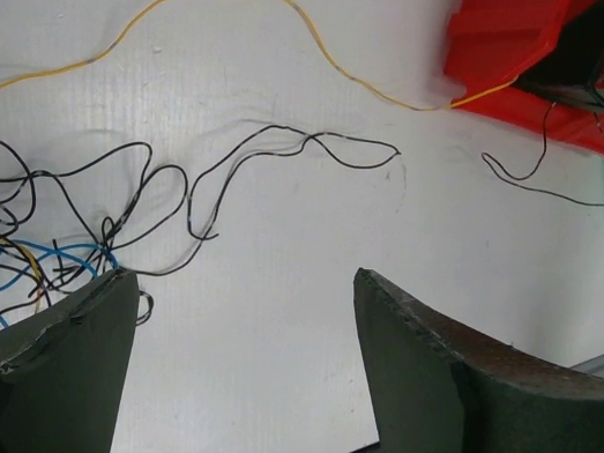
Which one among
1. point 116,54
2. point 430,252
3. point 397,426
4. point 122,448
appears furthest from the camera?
point 430,252

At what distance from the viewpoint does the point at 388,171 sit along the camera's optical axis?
355mm

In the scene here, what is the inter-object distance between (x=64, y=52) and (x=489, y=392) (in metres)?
0.226

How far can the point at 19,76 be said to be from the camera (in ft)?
0.693

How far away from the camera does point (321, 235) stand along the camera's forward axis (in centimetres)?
33.6

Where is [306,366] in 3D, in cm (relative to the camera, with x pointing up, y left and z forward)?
(-10.0, -0.2, 36.1)

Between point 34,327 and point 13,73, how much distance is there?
167 millimetres

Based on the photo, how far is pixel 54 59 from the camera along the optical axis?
0.218 m

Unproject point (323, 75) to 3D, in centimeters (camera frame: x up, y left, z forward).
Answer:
(9.1, -1.2, 30.4)

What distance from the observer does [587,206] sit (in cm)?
51.5

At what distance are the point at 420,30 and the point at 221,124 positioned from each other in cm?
15.6

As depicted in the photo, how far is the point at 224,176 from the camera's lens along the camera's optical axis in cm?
28.4

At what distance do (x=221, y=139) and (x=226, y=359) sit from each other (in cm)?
14.1

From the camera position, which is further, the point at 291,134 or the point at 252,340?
the point at 252,340

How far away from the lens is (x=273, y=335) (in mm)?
336

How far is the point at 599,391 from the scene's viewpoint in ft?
0.206

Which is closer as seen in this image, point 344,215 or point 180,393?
point 180,393

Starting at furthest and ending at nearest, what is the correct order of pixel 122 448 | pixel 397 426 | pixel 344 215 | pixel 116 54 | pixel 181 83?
1. pixel 344 215
2. pixel 122 448
3. pixel 181 83
4. pixel 116 54
5. pixel 397 426

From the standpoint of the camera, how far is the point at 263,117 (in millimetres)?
288

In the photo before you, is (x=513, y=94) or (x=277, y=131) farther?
(x=513, y=94)

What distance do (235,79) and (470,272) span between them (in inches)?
10.67

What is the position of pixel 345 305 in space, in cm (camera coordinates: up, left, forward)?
(-5.7, -3.0, 36.6)

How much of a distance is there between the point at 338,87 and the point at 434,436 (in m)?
0.254
